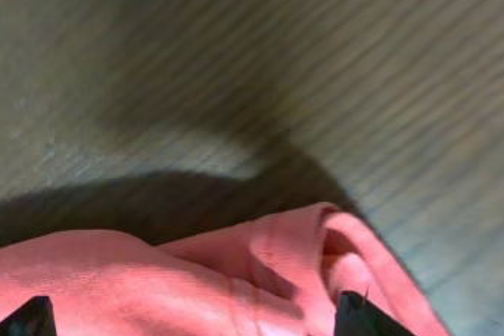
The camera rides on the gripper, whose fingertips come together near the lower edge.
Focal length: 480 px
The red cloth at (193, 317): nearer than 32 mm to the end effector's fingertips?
no
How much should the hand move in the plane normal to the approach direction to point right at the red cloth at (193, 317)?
1 mm right; 31 mm down
